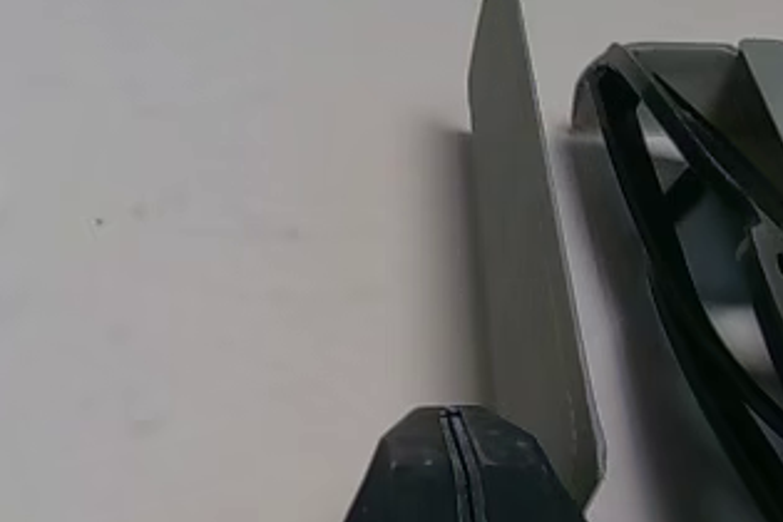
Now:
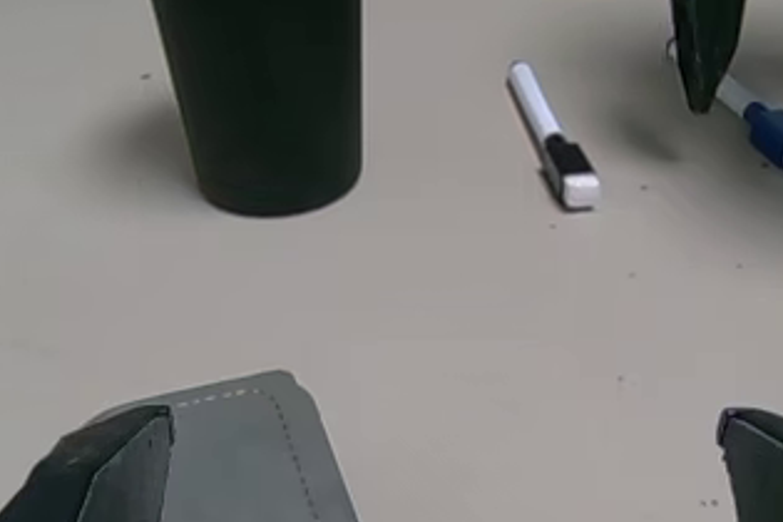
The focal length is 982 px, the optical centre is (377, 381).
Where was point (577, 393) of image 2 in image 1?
out of view
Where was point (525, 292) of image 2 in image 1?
out of view
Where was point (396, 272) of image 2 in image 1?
out of view
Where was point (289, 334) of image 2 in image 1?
hidden
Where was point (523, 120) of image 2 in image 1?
out of view
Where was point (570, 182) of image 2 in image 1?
out of view
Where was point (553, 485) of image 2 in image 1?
out of view
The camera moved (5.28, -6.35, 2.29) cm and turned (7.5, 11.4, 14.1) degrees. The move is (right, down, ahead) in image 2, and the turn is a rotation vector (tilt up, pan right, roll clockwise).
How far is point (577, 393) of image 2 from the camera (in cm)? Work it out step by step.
In image 1: out of view, so can't triangulate
Estimated depth: about 26.0 cm
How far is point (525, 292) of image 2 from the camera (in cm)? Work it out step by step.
In image 1: out of view, so can't triangulate
Estimated depth: about 29.7 cm
